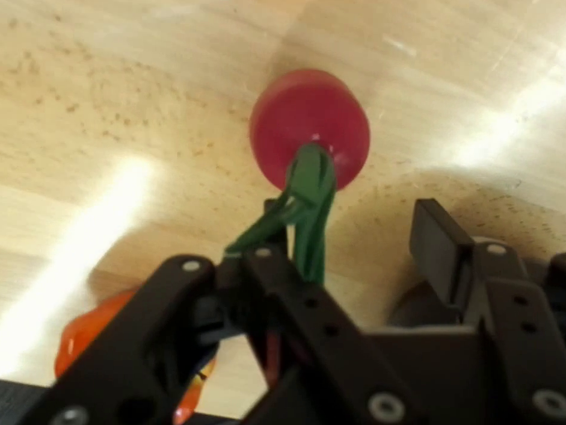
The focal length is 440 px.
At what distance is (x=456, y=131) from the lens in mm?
228

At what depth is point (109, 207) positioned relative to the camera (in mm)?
239

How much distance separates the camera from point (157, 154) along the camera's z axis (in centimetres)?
22.4

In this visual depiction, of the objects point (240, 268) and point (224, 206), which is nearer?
point (240, 268)

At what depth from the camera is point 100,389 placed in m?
0.077

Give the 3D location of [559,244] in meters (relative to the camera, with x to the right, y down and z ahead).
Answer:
(0.171, 0.020, 0.275)

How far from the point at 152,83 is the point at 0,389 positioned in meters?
1.890

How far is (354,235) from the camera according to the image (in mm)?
260

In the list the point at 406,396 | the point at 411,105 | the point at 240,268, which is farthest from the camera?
the point at 411,105

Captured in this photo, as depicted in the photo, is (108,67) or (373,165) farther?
(373,165)

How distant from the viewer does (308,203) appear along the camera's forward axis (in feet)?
0.481

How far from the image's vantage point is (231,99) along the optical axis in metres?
0.212

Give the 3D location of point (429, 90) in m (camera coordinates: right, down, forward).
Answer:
(0.071, -0.059, 0.216)

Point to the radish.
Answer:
(309, 120)

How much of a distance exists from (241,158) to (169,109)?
0.043 meters

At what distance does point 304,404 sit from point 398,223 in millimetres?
194

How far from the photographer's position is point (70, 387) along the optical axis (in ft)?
0.253

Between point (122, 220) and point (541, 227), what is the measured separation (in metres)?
0.246
